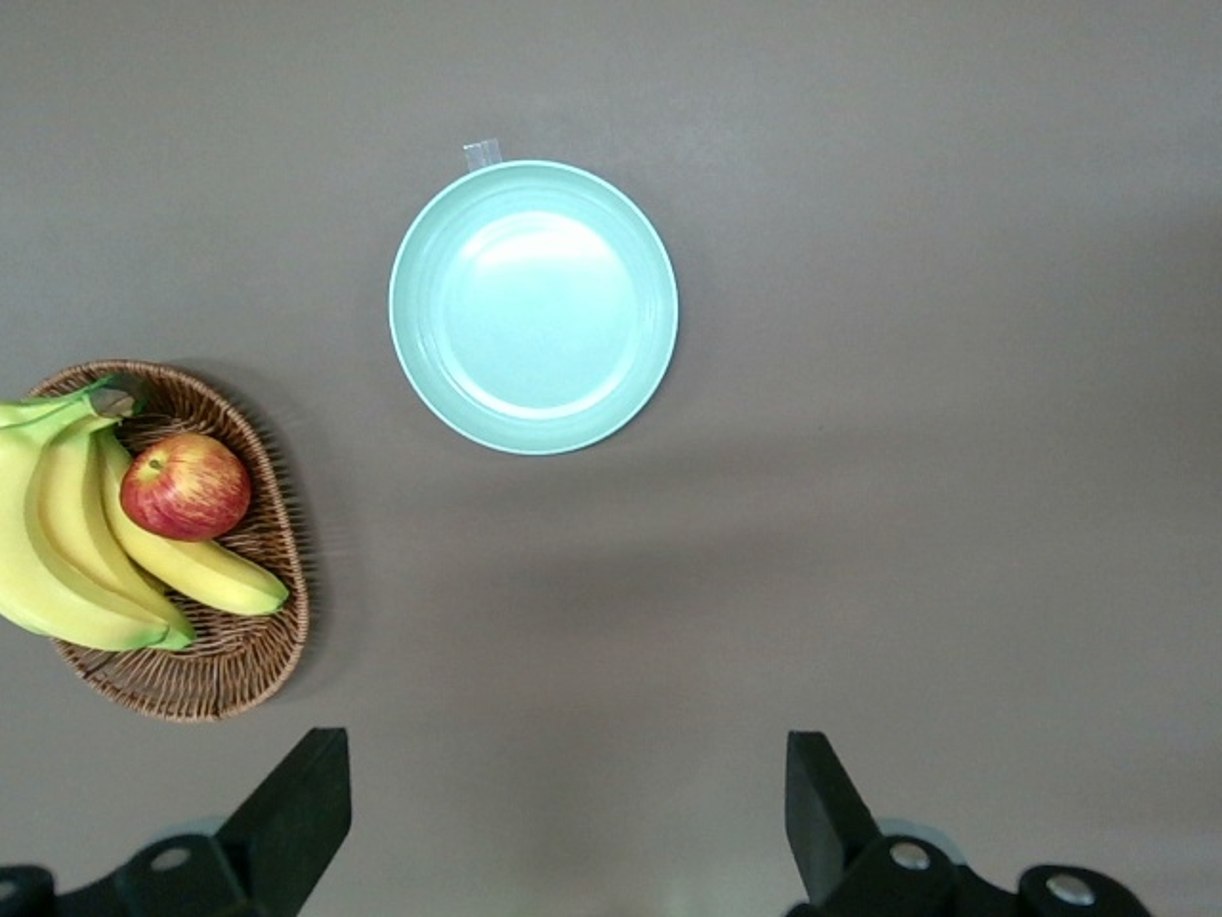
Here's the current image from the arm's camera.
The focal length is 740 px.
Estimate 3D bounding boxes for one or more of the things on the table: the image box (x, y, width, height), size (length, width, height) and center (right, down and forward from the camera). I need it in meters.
1. light blue plate: [390, 160, 288, 295]; [0.192, 0.191, 0.021]; [-0.052, -0.102, 0.517] m

